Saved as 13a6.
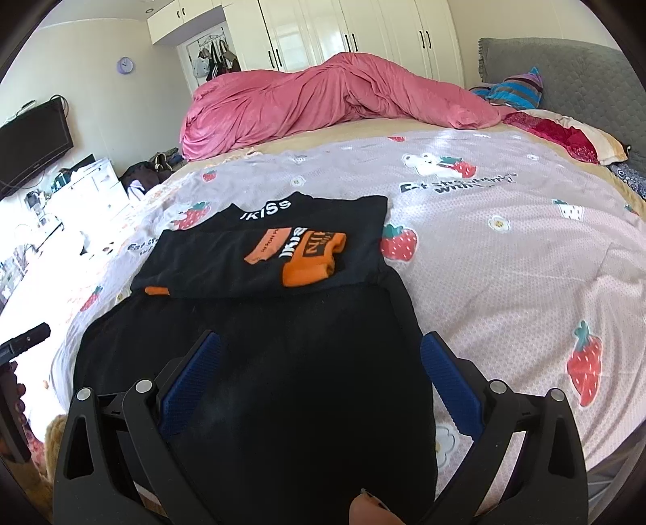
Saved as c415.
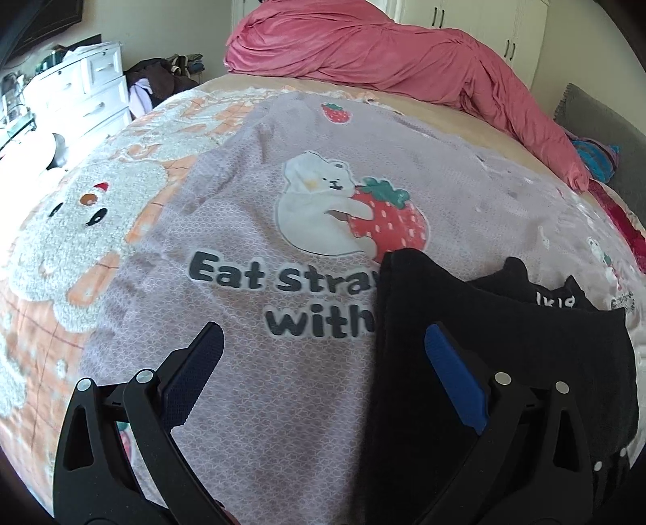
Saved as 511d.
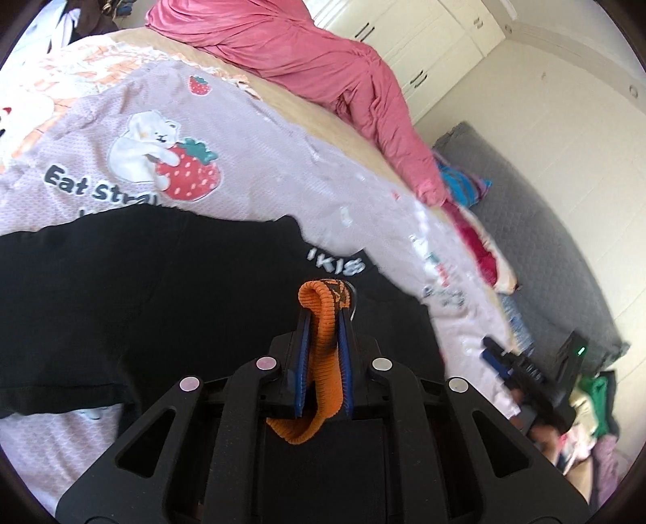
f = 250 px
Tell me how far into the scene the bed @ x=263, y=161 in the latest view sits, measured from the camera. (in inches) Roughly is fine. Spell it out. fourteen inches
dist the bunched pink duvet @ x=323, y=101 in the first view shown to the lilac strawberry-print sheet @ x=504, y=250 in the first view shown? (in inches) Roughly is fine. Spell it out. forty-three inches
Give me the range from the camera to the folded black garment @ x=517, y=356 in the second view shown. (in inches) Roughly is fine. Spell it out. five inches
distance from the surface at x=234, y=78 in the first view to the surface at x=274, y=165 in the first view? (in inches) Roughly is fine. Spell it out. thirty-nine inches
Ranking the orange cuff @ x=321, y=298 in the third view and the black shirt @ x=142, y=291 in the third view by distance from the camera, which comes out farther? the black shirt
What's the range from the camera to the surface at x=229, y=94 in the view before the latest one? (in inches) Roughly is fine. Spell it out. twenty inches
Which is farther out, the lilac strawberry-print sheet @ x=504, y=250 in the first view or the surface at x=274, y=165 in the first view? the surface at x=274, y=165 in the first view
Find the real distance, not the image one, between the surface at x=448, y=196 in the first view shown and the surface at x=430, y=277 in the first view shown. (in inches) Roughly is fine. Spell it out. seven inches
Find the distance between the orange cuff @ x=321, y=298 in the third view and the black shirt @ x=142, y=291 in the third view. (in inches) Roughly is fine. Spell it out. five inches
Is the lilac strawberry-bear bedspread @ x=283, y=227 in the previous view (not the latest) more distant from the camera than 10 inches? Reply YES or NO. NO
